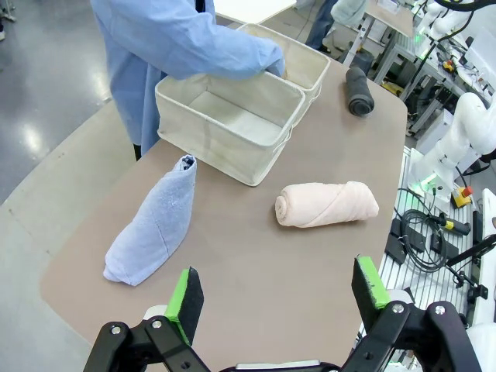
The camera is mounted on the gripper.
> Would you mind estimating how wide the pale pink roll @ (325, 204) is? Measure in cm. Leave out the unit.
8.6
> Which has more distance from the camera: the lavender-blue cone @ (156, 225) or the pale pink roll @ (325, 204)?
pale pink roll
